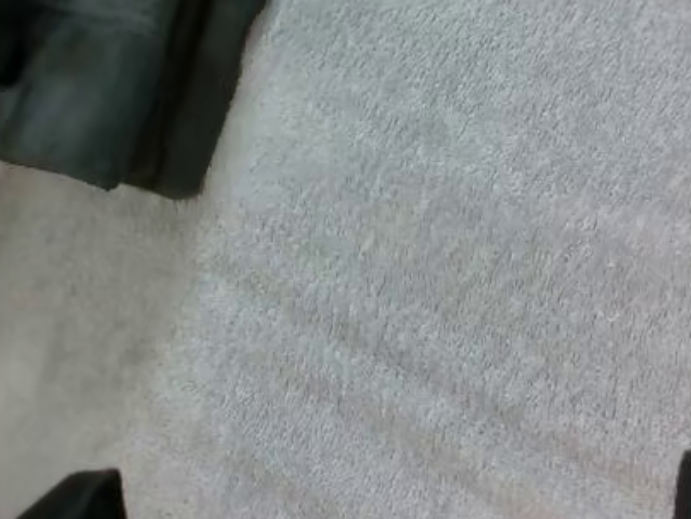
sensor-to-spot at (391, 262) distance:
47.2 centimeters.
d(the spot at (485, 181), the spot at (98, 46)):
21.1 centimeters.
camera depth of the spot at (654, 437):
39.0 centimeters.
the spot at (98, 46) depth (from camera):
52.8 centimeters.
the spot at (43, 408) depth (from camera):
55.9 centimeters.
the spot at (413, 4) camera distance:
50.0 centimeters.
the spot at (485, 181) z distance from camera:
45.7 centimeters.
distance from camera to the spot at (618, 420):
39.9 centimeters.
